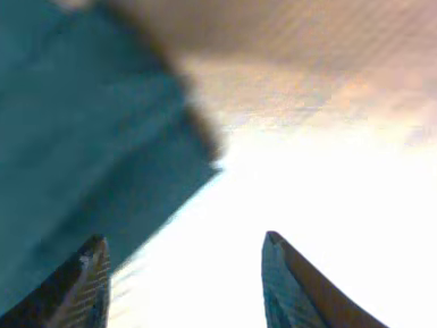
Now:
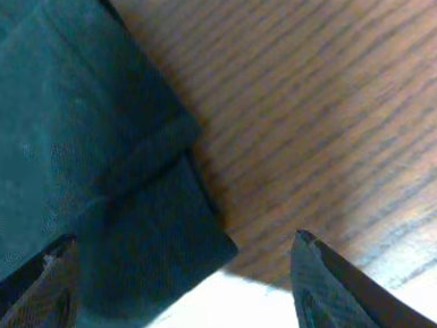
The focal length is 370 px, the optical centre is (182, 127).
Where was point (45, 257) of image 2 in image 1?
on the gripper
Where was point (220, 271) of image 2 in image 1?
[209, 185]
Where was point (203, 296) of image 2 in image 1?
[199, 202]
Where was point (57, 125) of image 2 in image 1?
[87, 101]
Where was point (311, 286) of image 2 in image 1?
on the gripper
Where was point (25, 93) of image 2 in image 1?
[59, 81]
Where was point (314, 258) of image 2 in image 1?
on the gripper
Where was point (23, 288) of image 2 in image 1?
on the gripper
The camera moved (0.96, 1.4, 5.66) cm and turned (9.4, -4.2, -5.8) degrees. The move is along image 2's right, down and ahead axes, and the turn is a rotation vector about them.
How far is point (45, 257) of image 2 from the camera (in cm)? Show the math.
Match in image 1: it moves with the camera, so can't triangulate
Depth ≈ 7.9 cm
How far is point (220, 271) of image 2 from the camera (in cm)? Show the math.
Match in image 1: (209, 185)
Lens distortion: small
Corrected for the turn = (209, 185) rotated by (-9.4, 4.2, 5.8) degrees = (229, 254)
Shift in y = 254 - 271 = -17 px
Pixels from centre = 254 - 127 = 127 px
Depth = (focal length × move down - pixels from centre × move ahead) / shift = (370 × 1.4 - 127 × 5.66) / (-17) = (518 - 718.82) / (-17) = -200.82 / (-17) = 11.8 cm
